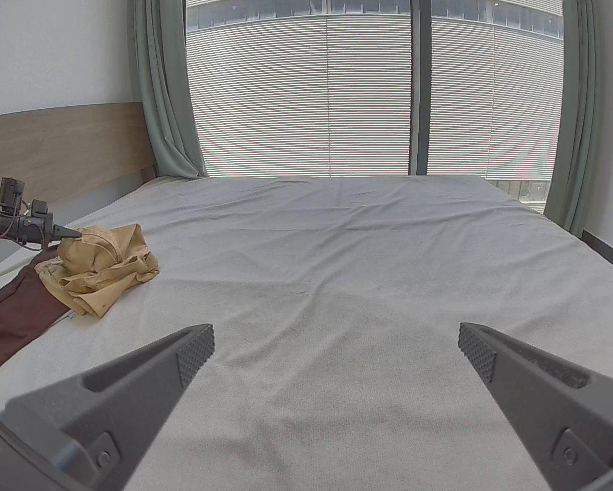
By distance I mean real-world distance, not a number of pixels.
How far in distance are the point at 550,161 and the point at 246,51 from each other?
198.2cm

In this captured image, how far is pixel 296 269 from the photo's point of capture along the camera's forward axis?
64.6cm

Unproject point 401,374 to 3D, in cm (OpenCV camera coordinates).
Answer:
(13.3, 19.5, 36.8)

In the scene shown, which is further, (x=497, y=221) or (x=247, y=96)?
(x=247, y=96)

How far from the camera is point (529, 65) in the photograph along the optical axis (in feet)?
3.166

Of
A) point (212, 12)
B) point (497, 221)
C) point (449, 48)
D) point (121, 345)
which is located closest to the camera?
point (121, 345)

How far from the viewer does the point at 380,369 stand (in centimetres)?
38.3

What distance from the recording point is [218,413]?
0.343 meters

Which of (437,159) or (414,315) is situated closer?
(414,315)

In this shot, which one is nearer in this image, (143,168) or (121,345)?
(121,345)

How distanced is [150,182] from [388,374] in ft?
5.121

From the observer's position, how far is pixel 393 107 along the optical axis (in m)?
1.331

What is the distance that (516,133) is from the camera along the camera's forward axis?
1.164 m

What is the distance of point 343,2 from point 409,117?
77.2 cm

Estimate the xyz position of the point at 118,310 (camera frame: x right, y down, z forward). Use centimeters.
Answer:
(-41.0, 15.6, 52.6)

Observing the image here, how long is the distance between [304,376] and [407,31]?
1.654 meters

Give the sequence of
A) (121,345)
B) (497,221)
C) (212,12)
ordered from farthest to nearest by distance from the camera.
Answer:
(212,12)
(497,221)
(121,345)

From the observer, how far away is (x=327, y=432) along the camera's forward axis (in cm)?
31.1

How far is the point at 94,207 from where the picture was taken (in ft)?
3.673

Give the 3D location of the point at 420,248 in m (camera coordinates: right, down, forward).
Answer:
(0.304, 0.014, 0.680)

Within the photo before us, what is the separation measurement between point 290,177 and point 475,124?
1.096 meters

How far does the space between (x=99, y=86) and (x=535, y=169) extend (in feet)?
8.418

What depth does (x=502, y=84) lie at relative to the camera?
105.7 cm
